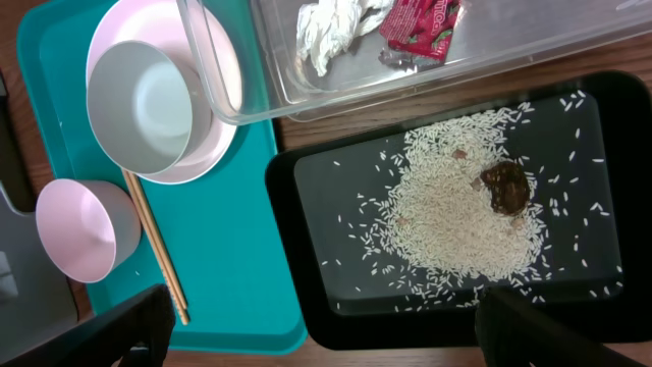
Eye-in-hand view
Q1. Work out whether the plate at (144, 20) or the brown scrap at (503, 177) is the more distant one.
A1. the plate

